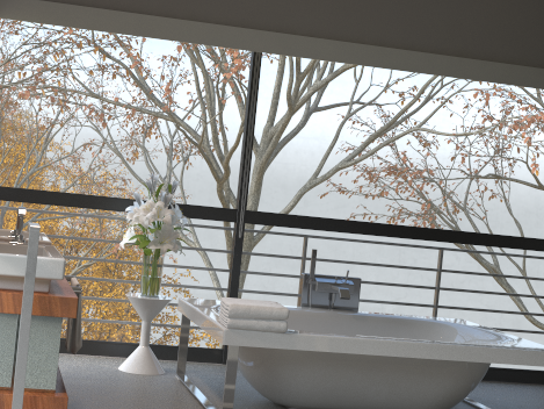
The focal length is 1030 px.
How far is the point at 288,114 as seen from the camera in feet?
65.4

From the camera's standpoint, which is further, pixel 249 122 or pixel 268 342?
pixel 249 122

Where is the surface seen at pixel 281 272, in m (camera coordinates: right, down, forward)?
(0.08, 0.57, 8.74)

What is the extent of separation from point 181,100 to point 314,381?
3.77m

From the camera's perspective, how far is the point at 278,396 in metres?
5.75

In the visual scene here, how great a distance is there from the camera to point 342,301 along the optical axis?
268 inches

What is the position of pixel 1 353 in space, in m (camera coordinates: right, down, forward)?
(-1.09, 0.60, 4.09)

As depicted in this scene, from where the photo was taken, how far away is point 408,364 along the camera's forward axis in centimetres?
571

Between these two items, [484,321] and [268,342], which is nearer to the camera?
[268,342]

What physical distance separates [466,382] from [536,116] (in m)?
14.3

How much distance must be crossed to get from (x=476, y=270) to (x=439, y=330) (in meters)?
2.90

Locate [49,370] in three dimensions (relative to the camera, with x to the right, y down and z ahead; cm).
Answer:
(-91, 67, 415)

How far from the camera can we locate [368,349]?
541cm

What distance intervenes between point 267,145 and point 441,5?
1280 centimetres

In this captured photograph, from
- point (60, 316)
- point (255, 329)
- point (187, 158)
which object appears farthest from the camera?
point (187, 158)

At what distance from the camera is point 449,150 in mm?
9461

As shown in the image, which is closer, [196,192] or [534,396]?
[534,396]

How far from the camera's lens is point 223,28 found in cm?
706

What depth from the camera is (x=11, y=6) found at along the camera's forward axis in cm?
668

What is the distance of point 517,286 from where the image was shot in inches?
379

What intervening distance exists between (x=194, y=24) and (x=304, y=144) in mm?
2197

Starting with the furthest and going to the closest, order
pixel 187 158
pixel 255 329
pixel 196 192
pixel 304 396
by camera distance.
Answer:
1. pixel 187 158
2. pixel 196 192
3. pixel 304 396
4. pixel 255 329

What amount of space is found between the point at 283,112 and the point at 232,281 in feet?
7.42
